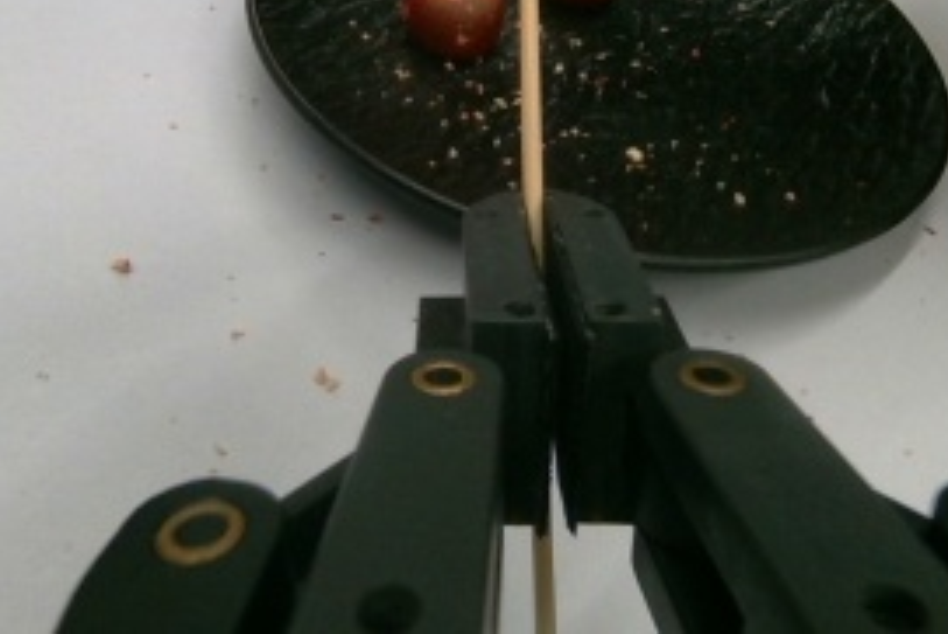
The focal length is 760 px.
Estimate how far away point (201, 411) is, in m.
0.149
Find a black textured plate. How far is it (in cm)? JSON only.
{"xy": [746, 99], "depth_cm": 22.8}
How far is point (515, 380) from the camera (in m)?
0.077
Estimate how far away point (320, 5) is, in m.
0.219
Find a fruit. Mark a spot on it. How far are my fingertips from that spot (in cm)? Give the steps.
Where the fingertips would meet: pixel (520, 264), depth ≈ 11.4 cm
Fruit: pixel (453, 8), depth ≈ 21.2 cm
Ahead = object depth − fingertip depth = 21.2 − 11.4 = 9.8 cm
Right of the fingertips ≈ -1.0 cm
Down from the fingertips ≈ -6.5 cm
Straight-line distance = √(ahead² + right² + down²) = √(9.8² + (-1.0)² + (-6.5)²) = 11.8 cm
